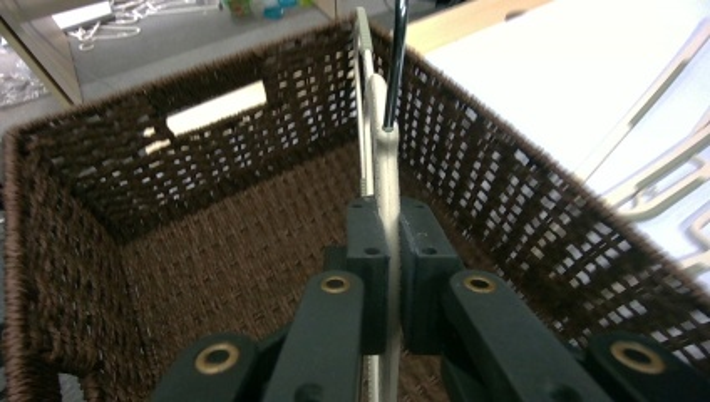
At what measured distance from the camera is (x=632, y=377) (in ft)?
0.169

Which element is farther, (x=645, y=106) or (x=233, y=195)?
(x=645, y=106)

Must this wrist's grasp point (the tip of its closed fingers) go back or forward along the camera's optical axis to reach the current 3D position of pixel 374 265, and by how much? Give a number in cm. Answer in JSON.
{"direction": "back", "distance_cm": 3.4}

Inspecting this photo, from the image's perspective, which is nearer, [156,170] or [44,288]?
[44,288]

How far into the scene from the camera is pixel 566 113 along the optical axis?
0.385 metres

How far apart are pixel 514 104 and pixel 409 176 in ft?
0.529

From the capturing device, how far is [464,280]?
7.3 cm

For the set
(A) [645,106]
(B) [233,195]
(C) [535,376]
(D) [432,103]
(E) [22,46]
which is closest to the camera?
(C) [535,376]

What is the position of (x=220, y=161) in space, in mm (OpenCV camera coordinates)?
(-116, -34, 313)

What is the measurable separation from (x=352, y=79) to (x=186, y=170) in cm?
16.5

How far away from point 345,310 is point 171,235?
0.991 feet

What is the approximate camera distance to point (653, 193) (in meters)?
0.319

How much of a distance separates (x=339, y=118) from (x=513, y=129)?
0.601 ft

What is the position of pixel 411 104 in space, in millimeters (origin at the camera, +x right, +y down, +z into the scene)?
(44, -77, 290)

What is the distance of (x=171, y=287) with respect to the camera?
0.293 m

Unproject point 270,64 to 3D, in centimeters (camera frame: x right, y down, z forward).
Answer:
(-6.6, -10.7, 28.3)

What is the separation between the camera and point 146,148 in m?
0.271

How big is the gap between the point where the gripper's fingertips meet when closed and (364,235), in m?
0.025

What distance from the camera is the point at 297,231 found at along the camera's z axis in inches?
12.47

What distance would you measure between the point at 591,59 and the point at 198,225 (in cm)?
48.2

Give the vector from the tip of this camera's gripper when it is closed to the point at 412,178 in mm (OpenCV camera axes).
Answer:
(44, -29, 226)

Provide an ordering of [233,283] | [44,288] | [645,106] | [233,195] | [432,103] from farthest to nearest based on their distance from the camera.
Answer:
1. [645,106]
2. [233,195]
3. [233,283]
4. [432,103]
5. [44,288]

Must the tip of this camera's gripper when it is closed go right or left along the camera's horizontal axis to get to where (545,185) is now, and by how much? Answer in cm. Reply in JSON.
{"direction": "right", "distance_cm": 9.8}

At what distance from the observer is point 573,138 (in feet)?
1.193

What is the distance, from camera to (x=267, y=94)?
298 mm

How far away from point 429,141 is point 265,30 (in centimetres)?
184.9

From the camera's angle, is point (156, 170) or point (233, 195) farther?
point (233, 195)
